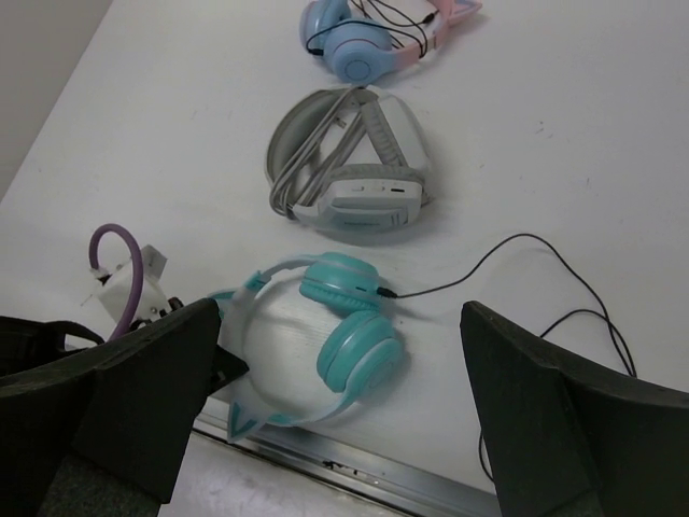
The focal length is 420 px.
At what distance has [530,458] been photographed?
90 millimetres

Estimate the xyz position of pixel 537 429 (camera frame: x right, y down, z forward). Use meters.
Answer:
(0.038, 0.036, 0.087)

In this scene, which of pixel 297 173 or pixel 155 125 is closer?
pixel 297 173

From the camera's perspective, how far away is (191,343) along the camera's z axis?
0.12m

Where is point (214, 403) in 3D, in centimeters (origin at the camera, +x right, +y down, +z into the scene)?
(-16.2, 17.2, 48.9)

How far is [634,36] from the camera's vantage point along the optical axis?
515 millimetres

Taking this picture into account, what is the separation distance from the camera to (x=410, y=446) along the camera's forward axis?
0.42 metres

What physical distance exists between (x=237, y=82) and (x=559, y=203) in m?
0.49

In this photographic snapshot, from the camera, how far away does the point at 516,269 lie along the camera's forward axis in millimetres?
455

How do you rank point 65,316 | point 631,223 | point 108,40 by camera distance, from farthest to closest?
1. point 108,40
2. point 65,316
3. point 631,223

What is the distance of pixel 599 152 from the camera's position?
47.7 centimetres

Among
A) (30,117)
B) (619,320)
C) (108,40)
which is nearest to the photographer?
(619,320)

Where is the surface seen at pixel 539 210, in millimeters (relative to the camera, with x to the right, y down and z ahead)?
(208, -50, 471)

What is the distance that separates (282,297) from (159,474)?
0.41m

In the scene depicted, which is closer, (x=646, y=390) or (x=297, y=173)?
(x=646, y=390)

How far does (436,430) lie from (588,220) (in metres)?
0.28

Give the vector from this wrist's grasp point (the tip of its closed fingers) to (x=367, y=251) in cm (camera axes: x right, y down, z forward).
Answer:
(2.2, -2.4, 35.5)

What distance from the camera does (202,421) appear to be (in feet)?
1.59

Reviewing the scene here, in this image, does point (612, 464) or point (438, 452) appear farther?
point (438, 452)

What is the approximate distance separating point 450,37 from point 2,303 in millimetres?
751

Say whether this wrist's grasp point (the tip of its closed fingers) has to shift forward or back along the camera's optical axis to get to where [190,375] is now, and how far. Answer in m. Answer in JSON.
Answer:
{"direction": "back", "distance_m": 0.025}

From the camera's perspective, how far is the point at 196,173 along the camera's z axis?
607mm

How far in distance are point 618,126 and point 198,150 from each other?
552 mm

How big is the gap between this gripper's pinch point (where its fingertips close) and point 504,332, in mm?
60

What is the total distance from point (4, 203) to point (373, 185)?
25.39 inches

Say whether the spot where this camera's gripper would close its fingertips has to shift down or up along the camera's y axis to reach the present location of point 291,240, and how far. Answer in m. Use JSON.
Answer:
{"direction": "up", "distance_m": 0.038}

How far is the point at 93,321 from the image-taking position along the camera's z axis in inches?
22.26
